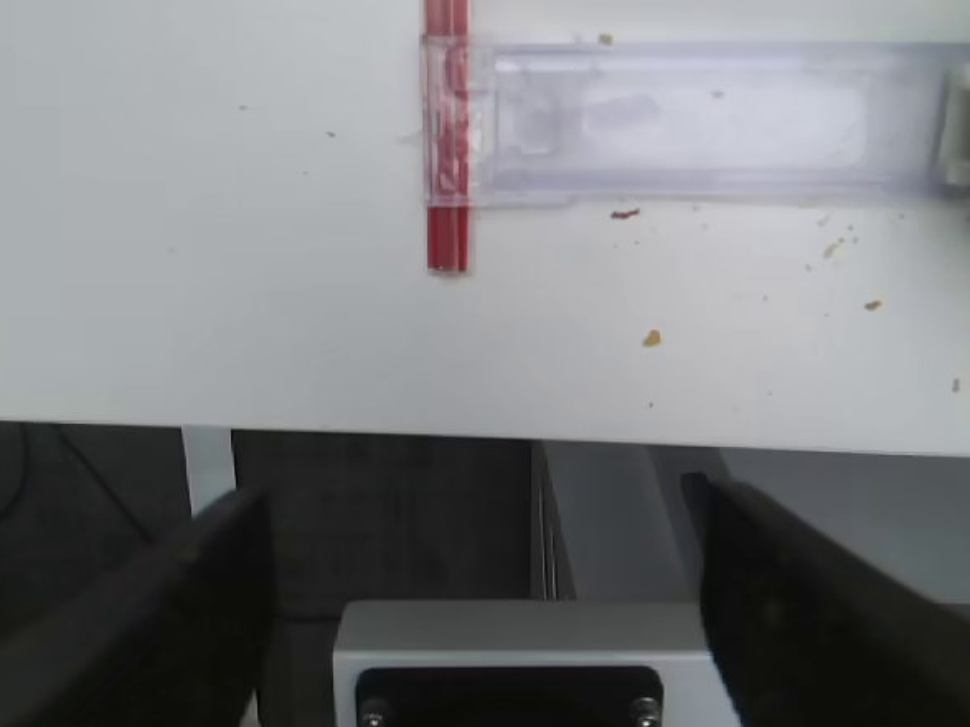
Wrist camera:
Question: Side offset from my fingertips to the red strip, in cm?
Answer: From here, 0.7cm to the left.

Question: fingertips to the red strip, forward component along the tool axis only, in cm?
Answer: 10.1cm.

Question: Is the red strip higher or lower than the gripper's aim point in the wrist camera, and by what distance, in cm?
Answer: Move 2.1cm up.

